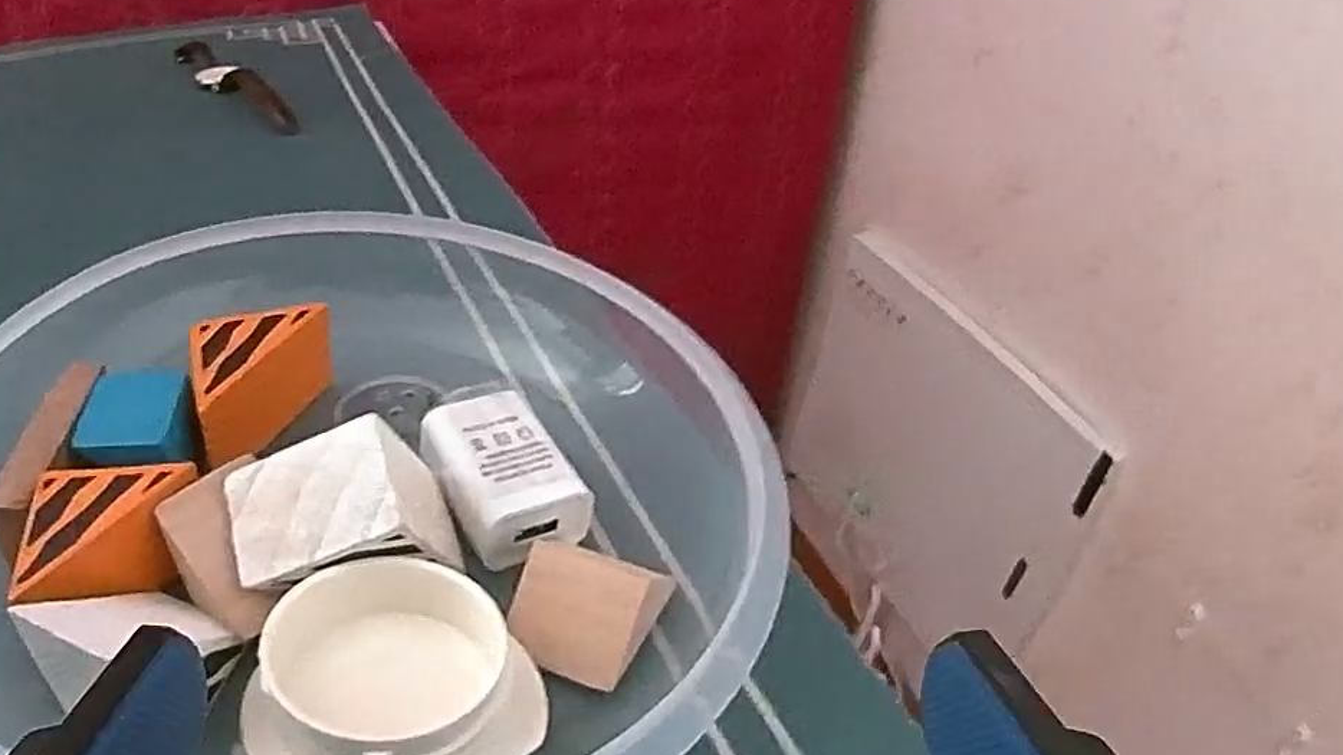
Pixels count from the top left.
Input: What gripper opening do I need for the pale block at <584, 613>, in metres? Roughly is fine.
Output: 0.03 m
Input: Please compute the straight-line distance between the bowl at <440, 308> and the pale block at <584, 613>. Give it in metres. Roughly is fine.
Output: 0.13 m
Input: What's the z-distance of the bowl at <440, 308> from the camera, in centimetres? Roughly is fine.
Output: 29 cm
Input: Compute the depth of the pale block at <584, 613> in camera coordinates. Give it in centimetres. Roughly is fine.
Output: 20 cm
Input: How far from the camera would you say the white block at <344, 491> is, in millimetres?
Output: 188 mm
